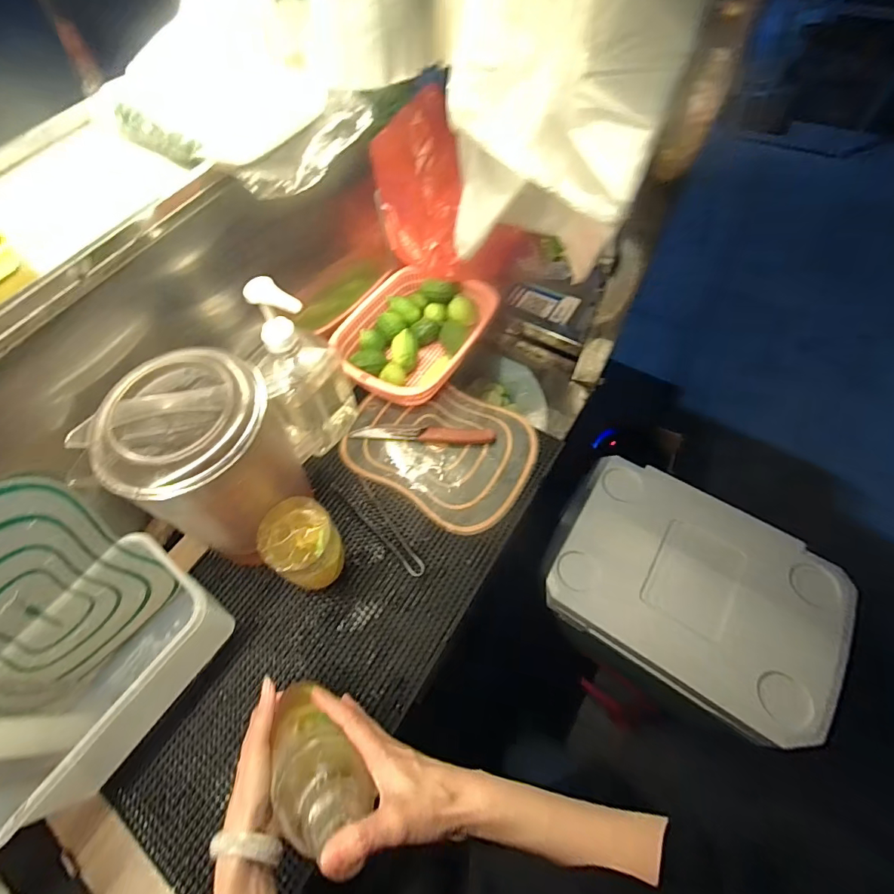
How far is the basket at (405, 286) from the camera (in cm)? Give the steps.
Opposite edges: (474, 279), (377, 397)
Actual size ≈ 26.5 cm
Size in the image = √((474 − 377)² + (397 − 279)²) = 153 px
Focal length ≈ 460 px
Distance from the camera = focal length × actual size / size in the image = 460 × 26.5 / 153 = 79.7 cm
